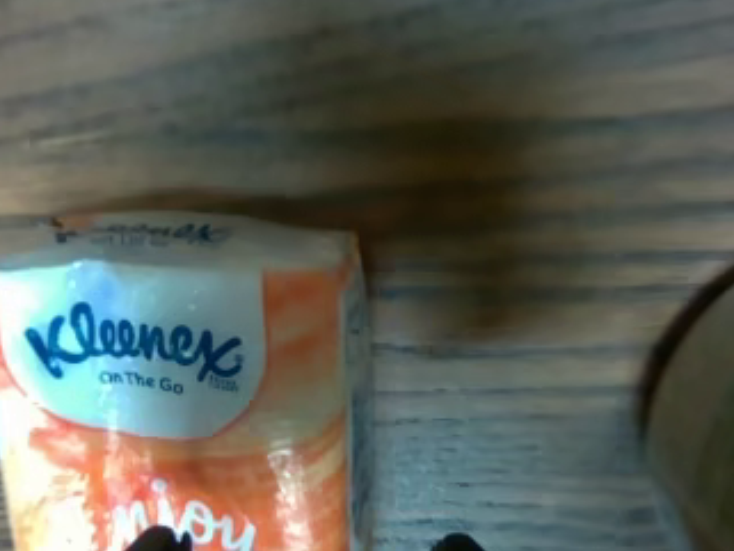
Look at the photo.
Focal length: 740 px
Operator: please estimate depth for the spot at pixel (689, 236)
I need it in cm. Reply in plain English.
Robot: The distance from the camera to the spot at pixel (689, 236) is 11.5 centimetres.
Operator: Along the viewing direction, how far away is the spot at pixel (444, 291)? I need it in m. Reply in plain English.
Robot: The spot at pixel (444, 291) has a depth from the camera of 0.119 metres.
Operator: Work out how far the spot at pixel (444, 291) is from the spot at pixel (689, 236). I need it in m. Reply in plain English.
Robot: The Euclidean distance from the spot at pixel (444, 291) to the spot at pixel (689, 236) measures 0.037 metres.
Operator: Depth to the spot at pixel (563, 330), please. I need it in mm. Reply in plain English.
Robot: The distance between the lens and the spot at pixel (563, 330) is 120 millimetres.
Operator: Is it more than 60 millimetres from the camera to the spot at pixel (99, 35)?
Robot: Yep.
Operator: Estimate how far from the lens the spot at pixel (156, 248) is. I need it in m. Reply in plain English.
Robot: The depth of the spot at pixel (156, 248) is 0.102 metres.
